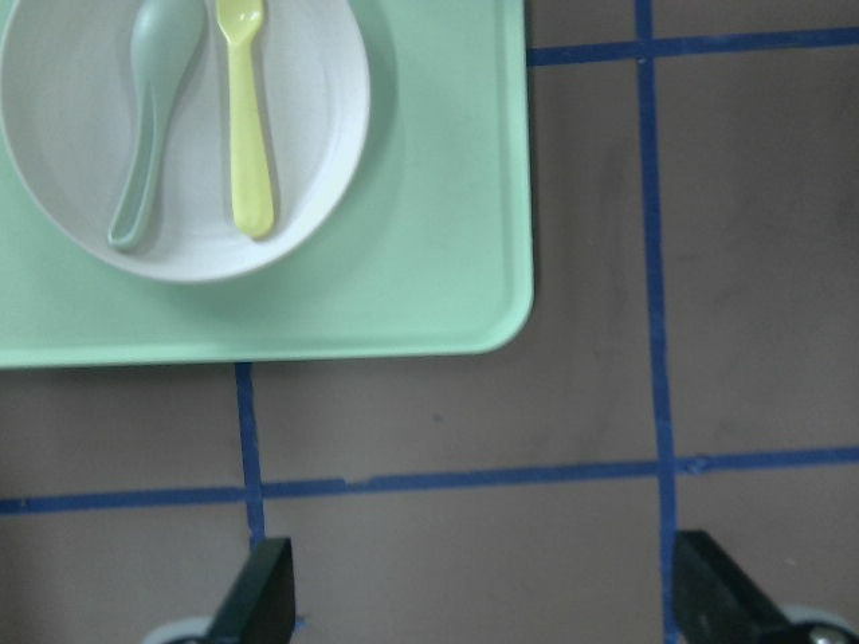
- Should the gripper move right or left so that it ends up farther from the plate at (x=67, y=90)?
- Right
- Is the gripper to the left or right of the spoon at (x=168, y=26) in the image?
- Right
